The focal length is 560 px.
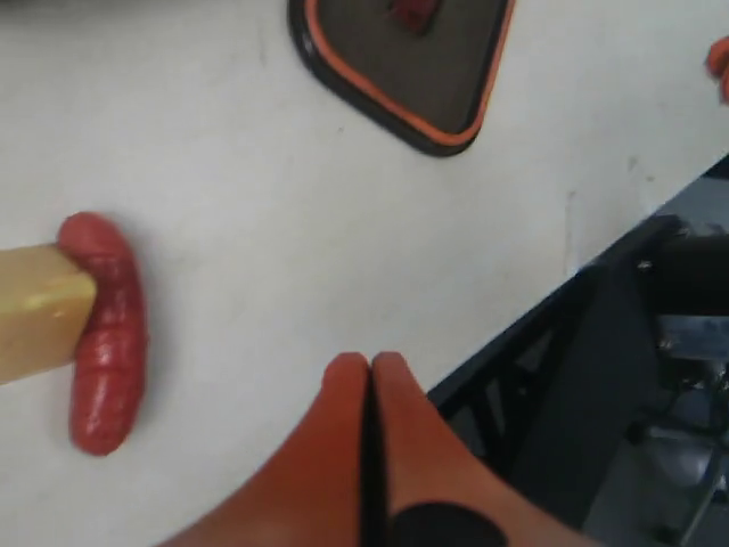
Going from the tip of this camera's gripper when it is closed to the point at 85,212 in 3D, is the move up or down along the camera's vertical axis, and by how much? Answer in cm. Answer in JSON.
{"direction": "up", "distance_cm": 4.6}

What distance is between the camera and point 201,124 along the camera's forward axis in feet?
0.921

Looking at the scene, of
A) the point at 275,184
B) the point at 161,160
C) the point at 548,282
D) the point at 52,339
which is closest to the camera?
the point at 52,339

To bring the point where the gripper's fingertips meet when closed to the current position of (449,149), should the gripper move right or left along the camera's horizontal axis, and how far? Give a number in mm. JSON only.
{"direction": "right", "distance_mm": 54}

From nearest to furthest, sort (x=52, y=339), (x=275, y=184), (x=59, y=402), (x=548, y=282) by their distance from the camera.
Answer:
1. (x=52, y=339)
2. (x=59, y=402)
3. (x=275, y=184)
4. (x=548, y=282)

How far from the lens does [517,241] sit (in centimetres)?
41.0

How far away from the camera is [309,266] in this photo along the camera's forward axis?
30.8 cm

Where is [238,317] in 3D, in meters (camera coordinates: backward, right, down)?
(-0.282, -0.063, 0.035)

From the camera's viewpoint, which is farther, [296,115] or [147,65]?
[296,115]

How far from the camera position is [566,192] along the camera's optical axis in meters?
0.450

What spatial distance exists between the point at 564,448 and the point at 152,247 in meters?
0.336

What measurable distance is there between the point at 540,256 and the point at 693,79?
12.92 inches

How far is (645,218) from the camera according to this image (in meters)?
0.512

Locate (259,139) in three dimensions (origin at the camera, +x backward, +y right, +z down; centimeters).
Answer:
(-29.8, -5.5, -5.8)

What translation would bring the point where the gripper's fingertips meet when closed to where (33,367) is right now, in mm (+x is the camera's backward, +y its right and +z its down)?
(-89, -123, 12)

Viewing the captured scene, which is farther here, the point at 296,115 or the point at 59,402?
the point at 296,115

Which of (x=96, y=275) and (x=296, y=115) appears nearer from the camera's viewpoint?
(x=96, y=275)

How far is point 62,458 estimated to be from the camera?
0.233 metres

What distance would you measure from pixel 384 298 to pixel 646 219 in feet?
1.006

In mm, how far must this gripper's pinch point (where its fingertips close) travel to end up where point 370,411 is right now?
21

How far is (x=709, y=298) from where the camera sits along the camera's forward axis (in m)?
0.424

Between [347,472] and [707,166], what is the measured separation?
644 millimetres

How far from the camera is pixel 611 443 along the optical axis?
459 mm

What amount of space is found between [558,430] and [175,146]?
337 millimetres

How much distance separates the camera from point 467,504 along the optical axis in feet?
0.217

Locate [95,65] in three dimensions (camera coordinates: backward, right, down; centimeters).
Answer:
(-25.6, -12.1, -8.2)
